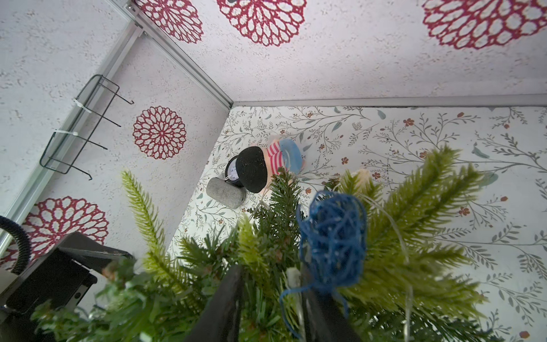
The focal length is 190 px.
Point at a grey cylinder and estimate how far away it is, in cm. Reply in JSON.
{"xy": [226, 192], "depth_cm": 57.5}
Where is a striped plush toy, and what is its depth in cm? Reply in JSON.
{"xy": [281, 158], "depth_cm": 46.8}
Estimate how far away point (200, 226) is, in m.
0.634
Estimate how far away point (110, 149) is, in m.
0.567
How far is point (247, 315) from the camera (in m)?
0.102
